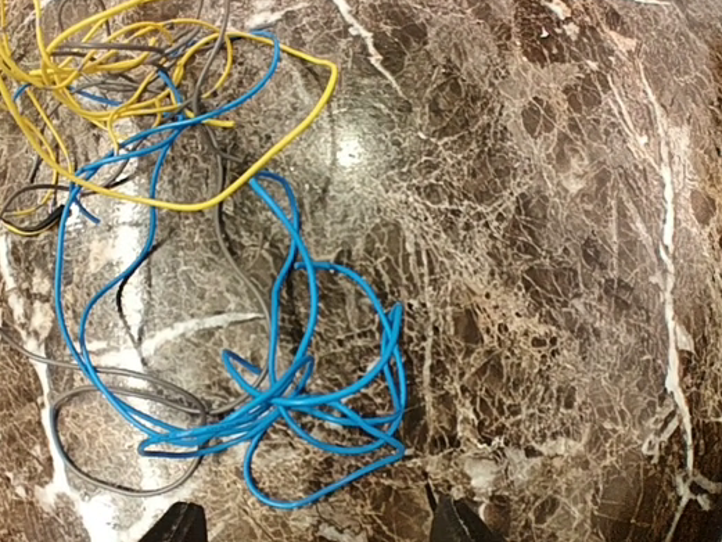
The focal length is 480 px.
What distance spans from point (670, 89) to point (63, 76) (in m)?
0.246

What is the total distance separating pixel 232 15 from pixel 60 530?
0.216 meters

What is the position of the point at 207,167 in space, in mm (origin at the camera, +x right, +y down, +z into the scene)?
(-55, -38, 161)

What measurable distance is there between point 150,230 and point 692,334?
0.679 feet

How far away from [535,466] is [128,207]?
16.9 centimetres

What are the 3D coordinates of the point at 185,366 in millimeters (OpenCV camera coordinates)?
(-57, 31, 145)

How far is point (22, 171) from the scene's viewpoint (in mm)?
158

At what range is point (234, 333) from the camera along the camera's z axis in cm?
14.9

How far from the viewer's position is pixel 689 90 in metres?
0.184

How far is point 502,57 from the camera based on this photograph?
0.587ft

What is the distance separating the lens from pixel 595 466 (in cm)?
14.4

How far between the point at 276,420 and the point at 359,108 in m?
0.113

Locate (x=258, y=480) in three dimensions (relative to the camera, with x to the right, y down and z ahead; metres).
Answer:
(-0.032, 0.067, 0.138)

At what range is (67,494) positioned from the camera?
132 mm

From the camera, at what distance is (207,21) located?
0.580ft

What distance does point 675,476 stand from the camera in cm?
14.4

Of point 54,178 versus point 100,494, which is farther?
point 54,178

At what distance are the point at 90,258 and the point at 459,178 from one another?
0.444 ft

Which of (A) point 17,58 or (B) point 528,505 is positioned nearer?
(B) point 528,505

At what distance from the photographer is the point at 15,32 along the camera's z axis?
176 millimetres

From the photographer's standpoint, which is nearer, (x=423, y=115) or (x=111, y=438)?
(x=111, y=438)
